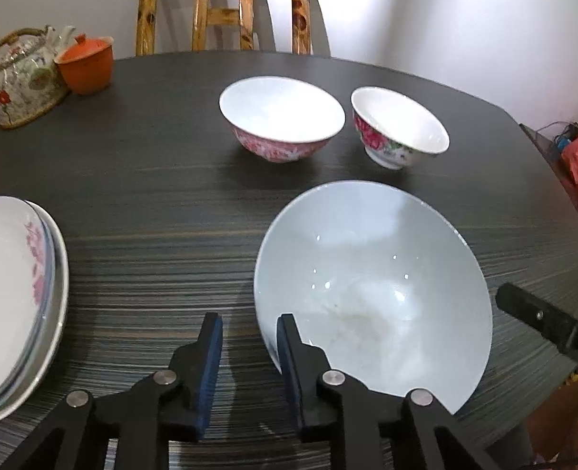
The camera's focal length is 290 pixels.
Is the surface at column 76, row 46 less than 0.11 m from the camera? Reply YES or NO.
NO
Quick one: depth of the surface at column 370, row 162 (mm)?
296 mm
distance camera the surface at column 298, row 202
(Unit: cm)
16 cm
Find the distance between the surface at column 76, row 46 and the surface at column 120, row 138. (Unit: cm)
18 cm
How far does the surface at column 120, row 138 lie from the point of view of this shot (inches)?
10 in
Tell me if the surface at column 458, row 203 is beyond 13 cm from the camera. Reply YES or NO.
YES
